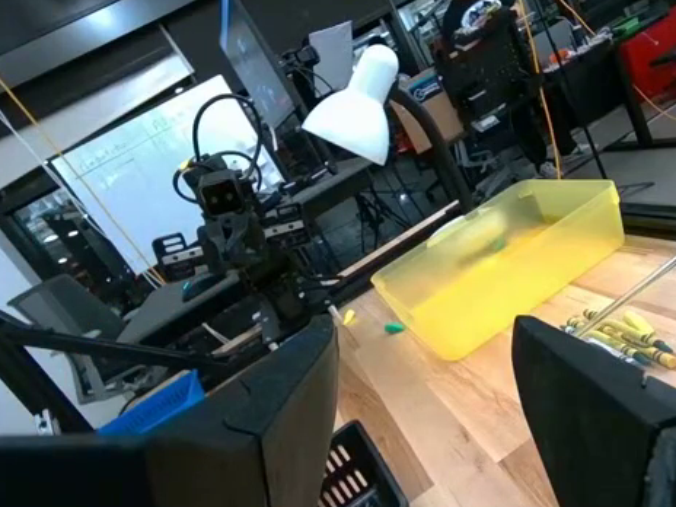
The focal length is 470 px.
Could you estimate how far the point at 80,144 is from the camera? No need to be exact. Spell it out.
three hundred fourteen centimetres
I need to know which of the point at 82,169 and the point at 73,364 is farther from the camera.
the point at 82,169
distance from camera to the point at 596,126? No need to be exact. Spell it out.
three hundred sixty-four centimetres
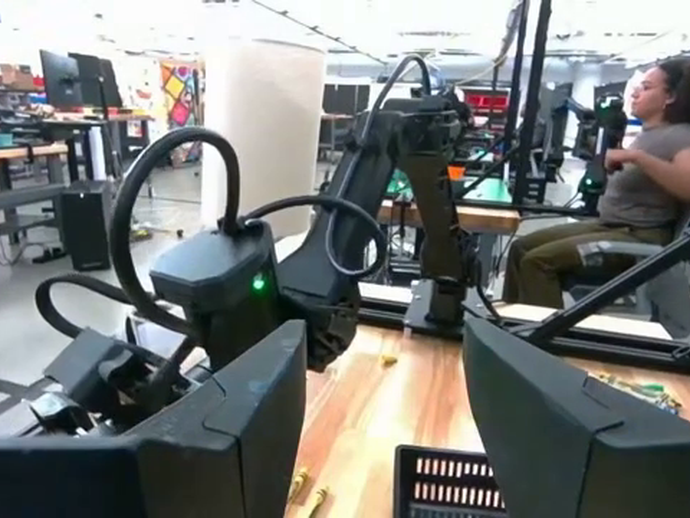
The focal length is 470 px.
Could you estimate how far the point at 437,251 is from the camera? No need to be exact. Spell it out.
sixty-seven centimetres
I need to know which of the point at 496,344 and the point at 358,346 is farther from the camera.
the point at 358,346
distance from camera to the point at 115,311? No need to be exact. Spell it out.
two hundred sixty-three centimetres
